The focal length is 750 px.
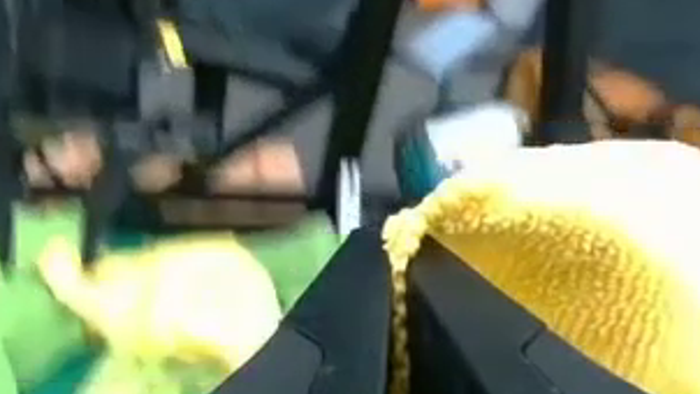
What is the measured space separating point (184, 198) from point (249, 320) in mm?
221

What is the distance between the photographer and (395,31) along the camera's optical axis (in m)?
0.685

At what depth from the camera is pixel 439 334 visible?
0.078m

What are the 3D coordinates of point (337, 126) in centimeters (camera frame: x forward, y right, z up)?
(76.4, -1.4, 7.3)

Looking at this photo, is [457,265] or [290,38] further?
[290,38]

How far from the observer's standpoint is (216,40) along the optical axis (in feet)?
3.354

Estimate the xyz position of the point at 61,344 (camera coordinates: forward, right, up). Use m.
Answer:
(0.671, -0.261, -0.132)

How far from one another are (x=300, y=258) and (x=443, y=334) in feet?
2.321

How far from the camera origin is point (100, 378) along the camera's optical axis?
66.0cm

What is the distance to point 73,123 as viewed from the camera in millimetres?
421

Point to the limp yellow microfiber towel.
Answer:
(608, 260)

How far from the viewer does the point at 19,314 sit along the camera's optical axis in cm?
64.9

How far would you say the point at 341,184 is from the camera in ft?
2.646

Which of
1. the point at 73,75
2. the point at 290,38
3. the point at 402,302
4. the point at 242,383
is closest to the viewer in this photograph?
the point at 242,383

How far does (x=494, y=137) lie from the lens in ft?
4.396

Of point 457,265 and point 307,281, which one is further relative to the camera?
point 307,281
